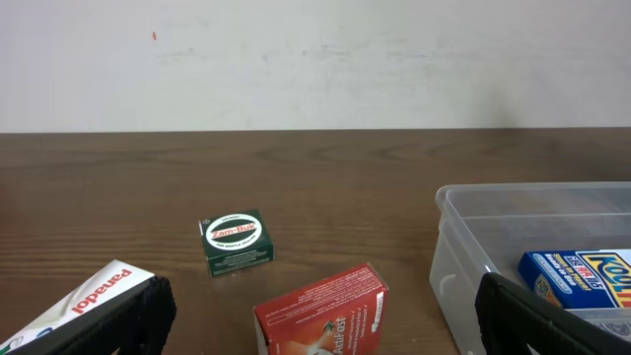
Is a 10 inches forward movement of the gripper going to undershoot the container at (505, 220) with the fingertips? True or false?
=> false
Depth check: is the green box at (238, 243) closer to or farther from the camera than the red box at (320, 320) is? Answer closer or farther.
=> farther
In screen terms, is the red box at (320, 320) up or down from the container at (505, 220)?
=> down
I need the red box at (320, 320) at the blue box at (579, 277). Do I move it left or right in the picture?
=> right
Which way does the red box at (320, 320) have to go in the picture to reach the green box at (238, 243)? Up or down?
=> up
